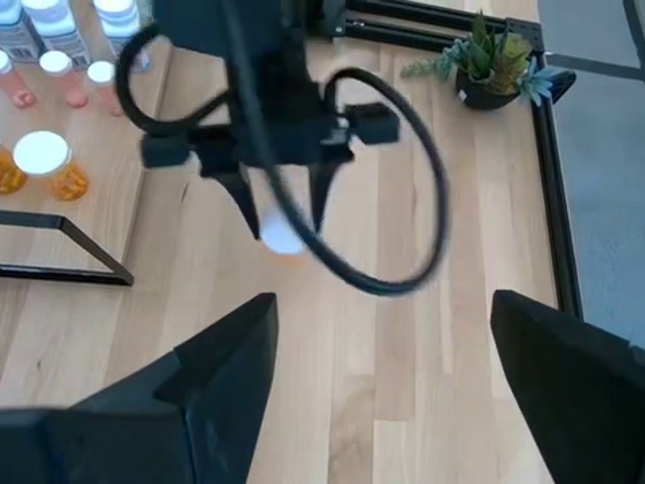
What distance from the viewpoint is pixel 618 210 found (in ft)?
5.445

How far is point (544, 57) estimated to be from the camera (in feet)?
2.078

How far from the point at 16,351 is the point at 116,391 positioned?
49.2 cm

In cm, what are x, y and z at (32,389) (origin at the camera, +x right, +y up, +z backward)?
(-28.8, -14.6, -44.5)

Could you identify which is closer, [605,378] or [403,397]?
[605,378]

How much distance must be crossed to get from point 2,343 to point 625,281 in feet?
5.991

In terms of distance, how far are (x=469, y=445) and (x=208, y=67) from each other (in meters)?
0.582

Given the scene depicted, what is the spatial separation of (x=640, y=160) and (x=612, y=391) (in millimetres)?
2181

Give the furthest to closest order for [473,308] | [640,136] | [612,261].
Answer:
1. [640,136]
2. [612,261]
3. [473,308]

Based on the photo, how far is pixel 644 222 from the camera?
1.656m

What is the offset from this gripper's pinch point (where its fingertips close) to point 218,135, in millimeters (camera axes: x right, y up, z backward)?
(-90, 94, -204)

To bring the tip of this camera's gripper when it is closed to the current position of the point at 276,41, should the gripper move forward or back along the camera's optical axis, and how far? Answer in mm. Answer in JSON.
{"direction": "forward", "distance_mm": 164}

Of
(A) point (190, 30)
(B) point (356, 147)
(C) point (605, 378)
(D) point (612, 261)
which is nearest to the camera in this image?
(C) point (605, 378)

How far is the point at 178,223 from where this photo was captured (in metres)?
0.523

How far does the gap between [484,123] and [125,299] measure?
21.17 inches

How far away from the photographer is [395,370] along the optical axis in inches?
19.48

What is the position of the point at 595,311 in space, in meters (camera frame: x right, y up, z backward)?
(0.979, -0.248, -1.498)

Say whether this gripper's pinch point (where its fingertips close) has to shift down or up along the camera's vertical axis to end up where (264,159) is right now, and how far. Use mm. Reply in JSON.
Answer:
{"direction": "up", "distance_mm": 64}

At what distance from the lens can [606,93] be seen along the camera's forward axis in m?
1.875

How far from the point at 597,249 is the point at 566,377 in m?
1.812

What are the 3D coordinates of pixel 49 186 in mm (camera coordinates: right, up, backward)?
(-267, 55, -436)

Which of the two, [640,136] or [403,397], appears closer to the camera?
[403,397]

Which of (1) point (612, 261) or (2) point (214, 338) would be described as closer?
(2) point (214, 338)

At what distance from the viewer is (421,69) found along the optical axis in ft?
2.133

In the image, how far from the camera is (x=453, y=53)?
0.605 meters

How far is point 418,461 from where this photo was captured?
464mm

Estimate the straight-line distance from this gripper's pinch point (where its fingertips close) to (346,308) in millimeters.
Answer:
409
